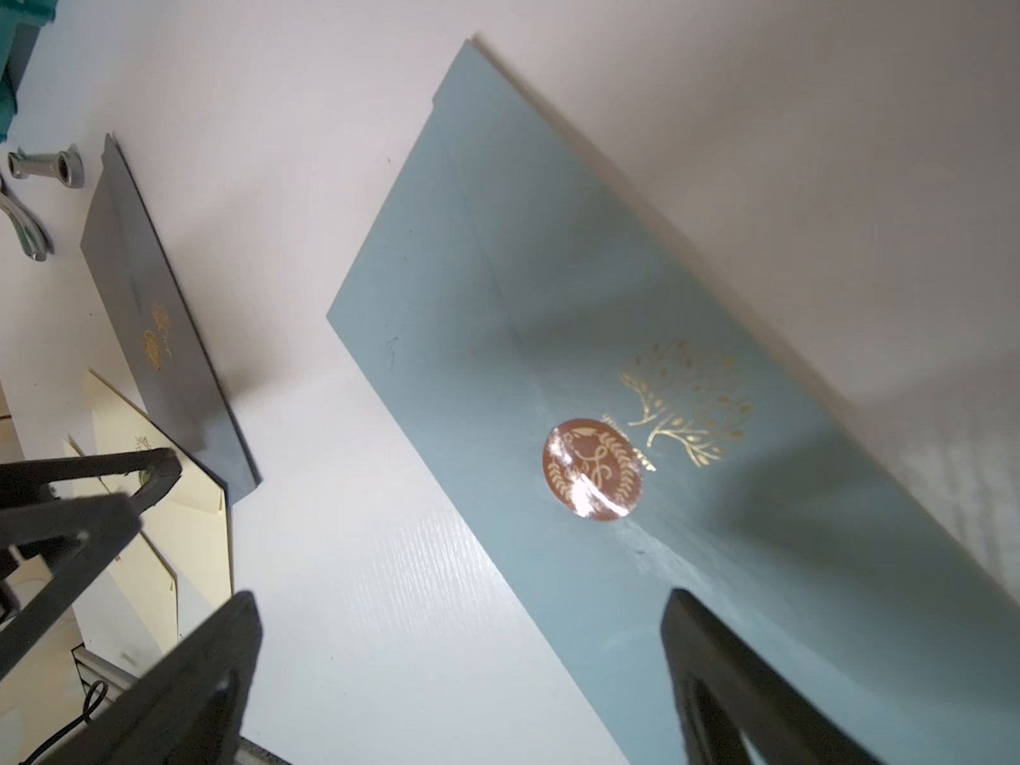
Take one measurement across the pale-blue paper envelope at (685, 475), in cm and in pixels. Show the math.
Physical size ≈ 10.8 cm
Opposite edges: (533, 620), (792, 374)
Size in the image = √((792 − 533)² + (620 − 374)²) = 357 px
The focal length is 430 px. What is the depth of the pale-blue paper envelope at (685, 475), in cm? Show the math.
Distance = focal length × physical size ÷ size in the image = 430 × 10.8 ÷ 357 = 13.0 cm
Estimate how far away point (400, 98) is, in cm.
14.3
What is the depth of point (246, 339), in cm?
21.7
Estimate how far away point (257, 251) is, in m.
0.199
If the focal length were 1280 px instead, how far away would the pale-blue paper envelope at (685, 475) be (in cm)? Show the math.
Distance = focal length × physical size ÷ size in the image = 1280 × 10.8 ÷ 357 = 38.7 cm
